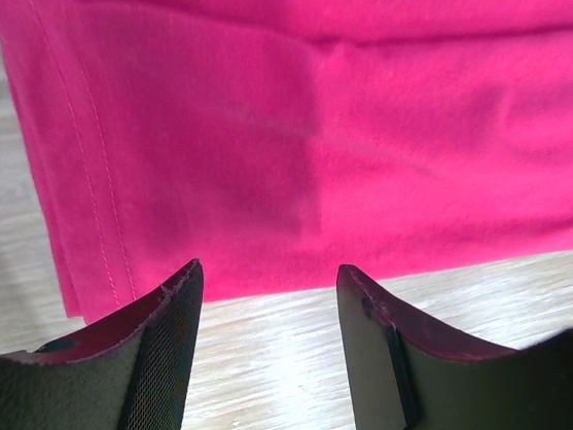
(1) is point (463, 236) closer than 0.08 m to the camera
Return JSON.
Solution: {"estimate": false}
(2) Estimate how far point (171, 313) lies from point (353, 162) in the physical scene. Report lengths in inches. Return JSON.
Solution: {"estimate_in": 3.8}
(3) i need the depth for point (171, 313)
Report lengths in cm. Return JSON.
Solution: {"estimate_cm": 10.1}
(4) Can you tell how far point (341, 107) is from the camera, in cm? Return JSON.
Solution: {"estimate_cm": 15.3}
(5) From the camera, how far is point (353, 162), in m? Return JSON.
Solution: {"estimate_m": 0.164}
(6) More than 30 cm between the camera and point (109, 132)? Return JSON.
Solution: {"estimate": false}
